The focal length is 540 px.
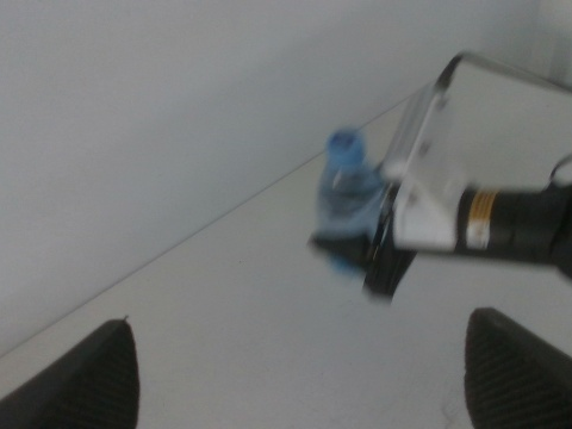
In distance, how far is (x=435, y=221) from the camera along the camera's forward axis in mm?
397

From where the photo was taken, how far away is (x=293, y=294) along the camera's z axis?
0.62 meters

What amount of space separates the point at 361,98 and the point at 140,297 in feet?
1.32

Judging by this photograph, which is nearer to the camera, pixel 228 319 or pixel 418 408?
pixel 418 408

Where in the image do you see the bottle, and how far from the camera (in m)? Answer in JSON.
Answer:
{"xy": [347, 196], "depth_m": 0.416}

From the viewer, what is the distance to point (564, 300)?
54.8cm

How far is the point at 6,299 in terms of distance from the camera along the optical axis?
59.1 cm

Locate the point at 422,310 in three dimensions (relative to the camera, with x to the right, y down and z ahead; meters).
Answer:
(0.145, 0.102, 0.576)

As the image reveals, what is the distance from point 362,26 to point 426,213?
1.233 ft

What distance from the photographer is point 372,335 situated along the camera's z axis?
0.57 m

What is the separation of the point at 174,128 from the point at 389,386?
35.5 centimetres

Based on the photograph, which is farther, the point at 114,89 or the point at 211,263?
the point at 211,263

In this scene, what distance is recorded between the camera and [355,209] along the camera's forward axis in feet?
1.37

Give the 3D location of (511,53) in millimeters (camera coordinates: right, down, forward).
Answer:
(382, -274, 920)

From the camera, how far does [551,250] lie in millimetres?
363

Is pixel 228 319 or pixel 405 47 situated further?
pixel 405 47

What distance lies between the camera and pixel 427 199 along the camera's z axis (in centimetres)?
39.0

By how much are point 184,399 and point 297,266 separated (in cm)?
19.7
